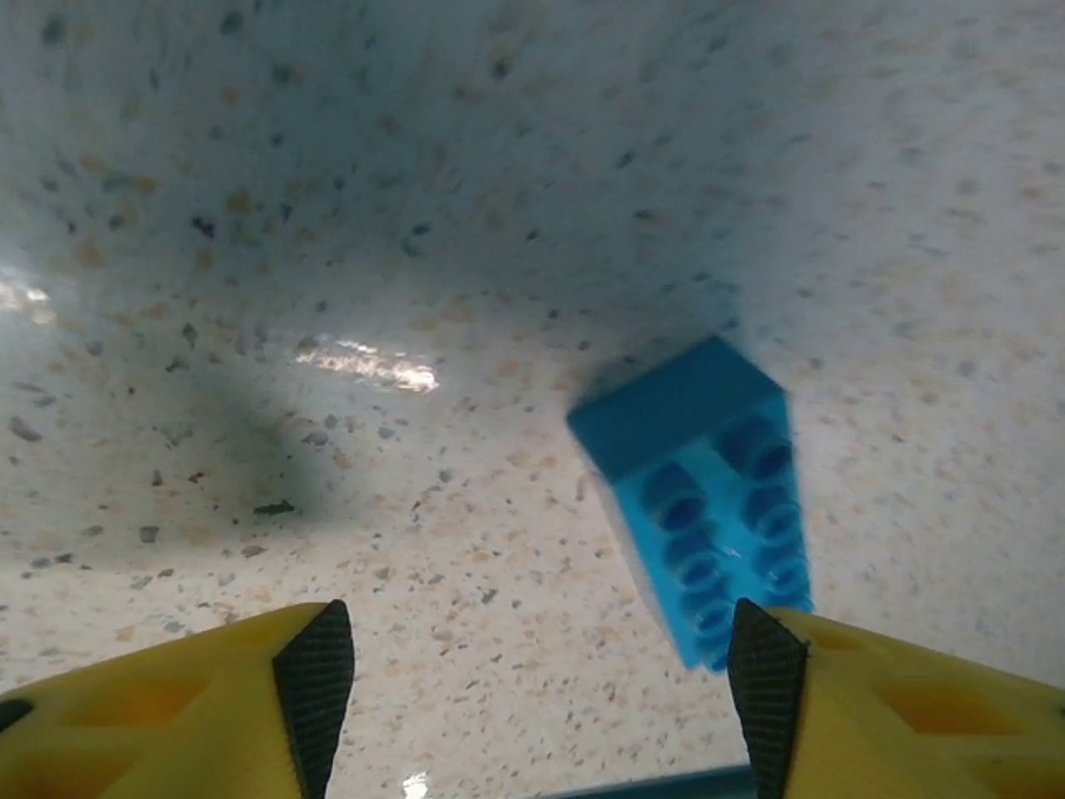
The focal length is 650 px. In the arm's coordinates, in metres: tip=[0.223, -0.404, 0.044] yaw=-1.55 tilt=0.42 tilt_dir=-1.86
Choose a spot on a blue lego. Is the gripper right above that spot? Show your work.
Blue lego: pixel (689, 445)
Spot straight below the gripper: (477, 504)
Gap right in the image ≈ 0.029 m
Gap up in the image ≈ 0.018 m
Image right, in the arm's axes = (cos(yaw), sin(yaw)) = (cos(-1.55), sin(-1.55)) = (0.021, -1.000)
Image up, in the arm's axes = (-sin(yaw), cos(yaw)) = (1.000, 0.021)
Move = gap right × image right + gap up × image up = 0.029 × (0.021, -1.000) + 0.018 × (1.000, 0.021) = (0.019, -0.029) m
Target = tip + move = (0.223, -0.404) + (0.019, -0.029) = (0.242, -0.433) m
Distance to move = √(0.019² + (-0.029)²) = 0.035 m
Lined up (within 0.02 m)? 0.035 ≥ 0.02, so no
